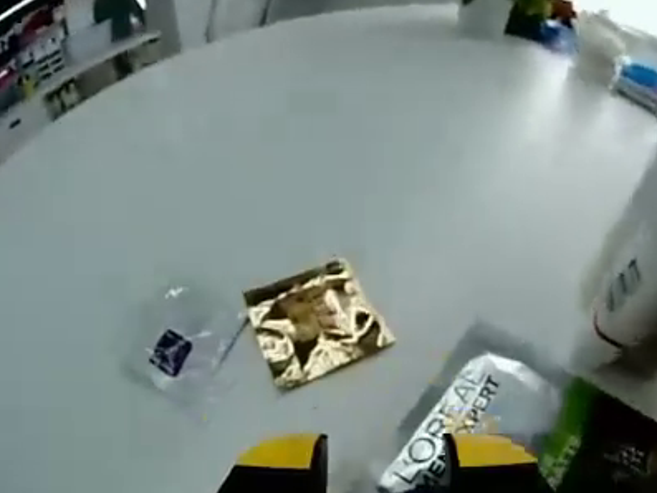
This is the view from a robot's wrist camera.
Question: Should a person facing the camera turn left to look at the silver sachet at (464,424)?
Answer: yes

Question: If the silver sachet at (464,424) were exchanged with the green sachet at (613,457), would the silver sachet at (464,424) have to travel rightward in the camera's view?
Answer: yes

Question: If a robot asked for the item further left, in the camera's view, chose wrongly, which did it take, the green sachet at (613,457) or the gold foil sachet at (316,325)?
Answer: the green sachet

